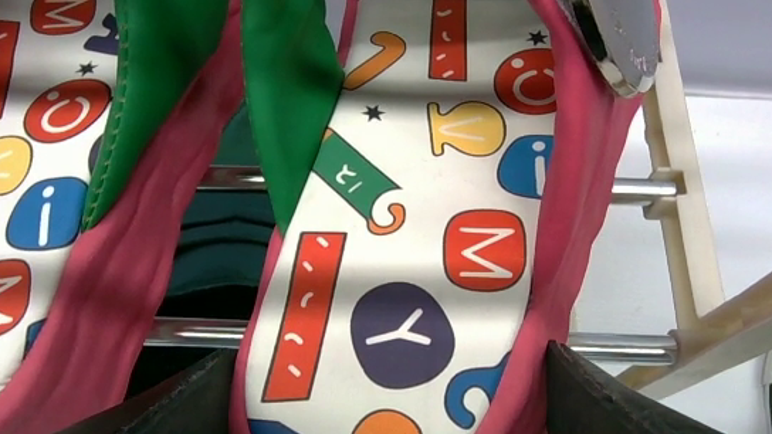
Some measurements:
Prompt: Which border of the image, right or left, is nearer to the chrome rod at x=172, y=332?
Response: left

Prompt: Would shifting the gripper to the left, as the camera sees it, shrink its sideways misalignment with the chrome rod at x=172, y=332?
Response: yes

